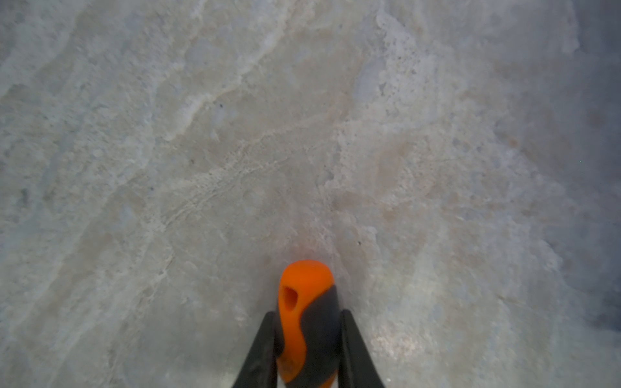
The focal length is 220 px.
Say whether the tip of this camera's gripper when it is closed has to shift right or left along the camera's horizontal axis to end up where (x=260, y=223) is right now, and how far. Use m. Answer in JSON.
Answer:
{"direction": "left", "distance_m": 0.019}

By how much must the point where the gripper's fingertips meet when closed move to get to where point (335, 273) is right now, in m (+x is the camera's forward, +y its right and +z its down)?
(0.003, 0.014, -0.019)

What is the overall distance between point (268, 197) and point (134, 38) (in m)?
0.087

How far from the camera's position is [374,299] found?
9.7 cm

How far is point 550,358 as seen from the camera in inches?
3.82

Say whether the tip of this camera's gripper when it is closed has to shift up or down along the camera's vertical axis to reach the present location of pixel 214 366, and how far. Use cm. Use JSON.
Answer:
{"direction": "down", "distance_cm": 2.1}

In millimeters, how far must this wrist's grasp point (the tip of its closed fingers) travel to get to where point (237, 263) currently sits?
38

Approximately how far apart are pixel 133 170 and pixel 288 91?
76 mm

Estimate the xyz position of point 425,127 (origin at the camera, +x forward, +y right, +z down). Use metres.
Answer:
(0.094, 0.052, -0.028)

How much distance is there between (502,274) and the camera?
96mm

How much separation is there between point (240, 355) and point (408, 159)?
4.37 inches

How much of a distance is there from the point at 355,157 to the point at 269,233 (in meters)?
0.049

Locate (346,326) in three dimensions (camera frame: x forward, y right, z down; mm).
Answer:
(76, 14, 42)

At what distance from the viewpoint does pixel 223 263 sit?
0.097 m

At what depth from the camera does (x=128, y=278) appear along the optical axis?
0.098m

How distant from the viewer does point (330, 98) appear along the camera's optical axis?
0.094 metres

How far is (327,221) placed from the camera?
96 mm

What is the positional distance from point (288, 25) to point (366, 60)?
0.119 ft

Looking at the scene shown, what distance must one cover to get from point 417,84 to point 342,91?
3.3 centimetres

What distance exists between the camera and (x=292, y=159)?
9.5cm

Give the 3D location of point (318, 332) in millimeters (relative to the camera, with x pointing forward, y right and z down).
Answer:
(72, 4, 42)

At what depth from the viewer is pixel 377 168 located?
95 millimetres
